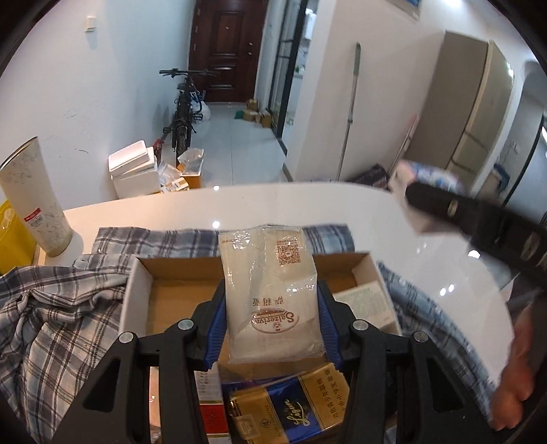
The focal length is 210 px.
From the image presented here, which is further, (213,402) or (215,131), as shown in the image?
(215,131)

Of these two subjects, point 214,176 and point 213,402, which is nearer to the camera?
point 213,402

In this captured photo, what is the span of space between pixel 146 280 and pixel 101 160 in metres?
1.14

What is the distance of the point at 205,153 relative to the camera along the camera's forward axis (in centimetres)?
190.0

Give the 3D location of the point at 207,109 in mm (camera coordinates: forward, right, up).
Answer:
(2406, -886, 1638)

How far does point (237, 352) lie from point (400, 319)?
18.8 centimetres

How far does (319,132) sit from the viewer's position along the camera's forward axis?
1.27 meters

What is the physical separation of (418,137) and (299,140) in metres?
1.01

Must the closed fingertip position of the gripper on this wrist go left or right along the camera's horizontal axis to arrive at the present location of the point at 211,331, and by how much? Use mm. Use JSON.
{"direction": "left", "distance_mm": 24}

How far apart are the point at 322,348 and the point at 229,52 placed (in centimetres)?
399.9

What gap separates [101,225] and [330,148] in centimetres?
142.5

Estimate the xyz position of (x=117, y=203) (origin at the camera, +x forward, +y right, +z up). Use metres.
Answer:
(0.279, -0.260, 0.046)

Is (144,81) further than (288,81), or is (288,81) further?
(288,81)

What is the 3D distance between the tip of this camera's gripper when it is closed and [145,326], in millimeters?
139

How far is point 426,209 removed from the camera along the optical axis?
0.09m

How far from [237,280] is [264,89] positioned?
334.7cm

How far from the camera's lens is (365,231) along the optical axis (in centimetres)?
31.6

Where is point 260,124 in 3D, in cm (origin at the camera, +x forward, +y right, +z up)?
(261.1, -17.1, 144.8)

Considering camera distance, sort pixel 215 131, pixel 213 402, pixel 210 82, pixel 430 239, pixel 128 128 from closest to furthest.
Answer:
pixel 213 402 < pixel 430 239 < pixel 128 128 < pixel 215 131 < pixel 210 82

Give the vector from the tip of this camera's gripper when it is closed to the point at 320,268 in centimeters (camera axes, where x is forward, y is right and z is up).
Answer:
(8.7, 5.0, -0.5)

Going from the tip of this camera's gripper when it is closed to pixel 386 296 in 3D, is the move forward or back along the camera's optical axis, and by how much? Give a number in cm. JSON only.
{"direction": "forward", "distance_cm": 4.3}

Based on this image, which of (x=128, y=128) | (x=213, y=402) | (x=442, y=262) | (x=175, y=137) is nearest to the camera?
(x=213, y=402)

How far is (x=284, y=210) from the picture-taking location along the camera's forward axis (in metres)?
0.32

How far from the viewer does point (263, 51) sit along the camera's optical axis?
2.52 m

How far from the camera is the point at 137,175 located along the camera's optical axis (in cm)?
99.1

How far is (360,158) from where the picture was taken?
1.46m

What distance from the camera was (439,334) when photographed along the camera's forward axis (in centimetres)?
16.5
